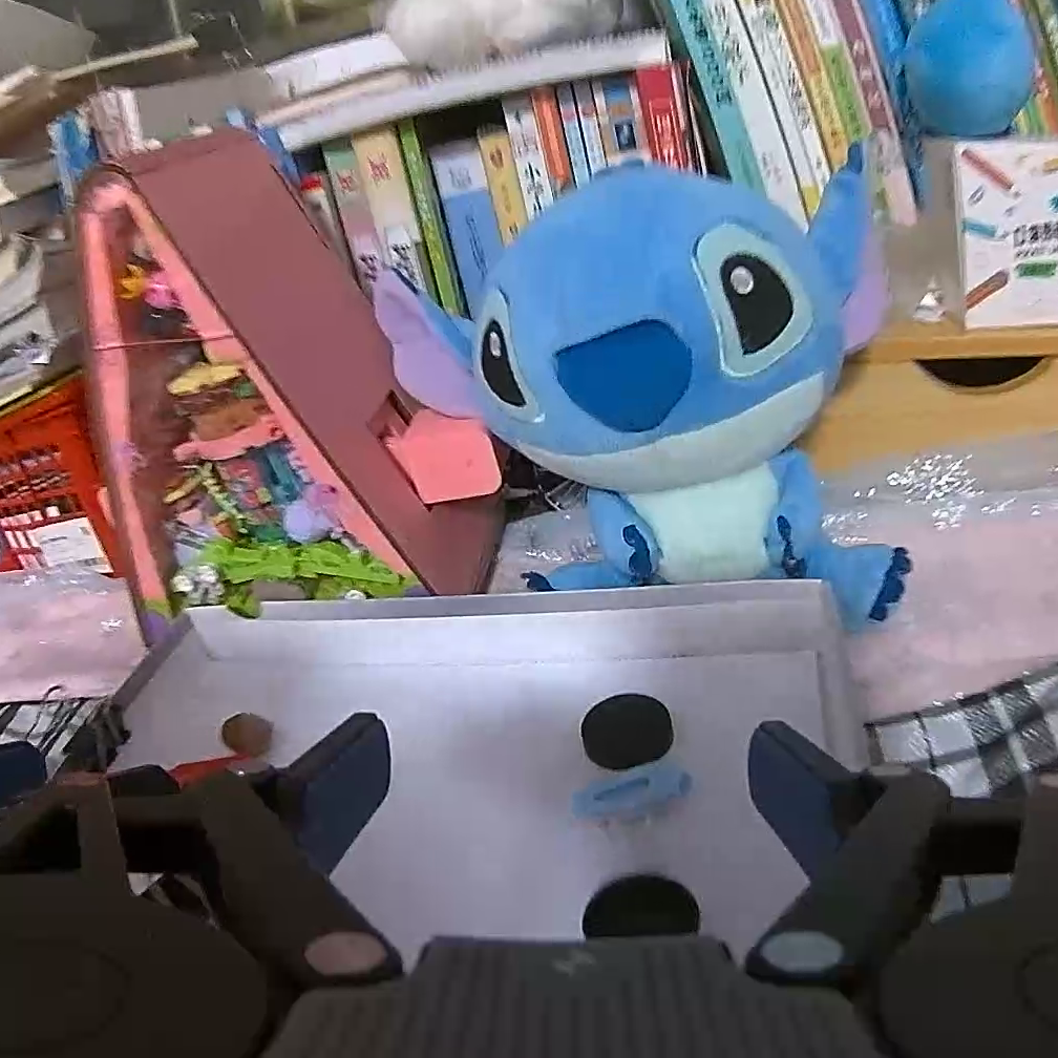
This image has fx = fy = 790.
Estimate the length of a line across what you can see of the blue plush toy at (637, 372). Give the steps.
Real size ≈ 16.3 cm
Edge pixels: (621, 170), (655, 583)
Size in the image = √((655 − 621)² + (583 − 170)²) = 414 px
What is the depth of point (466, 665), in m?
0.321
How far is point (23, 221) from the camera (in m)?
0.339
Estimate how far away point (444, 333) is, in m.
0.335
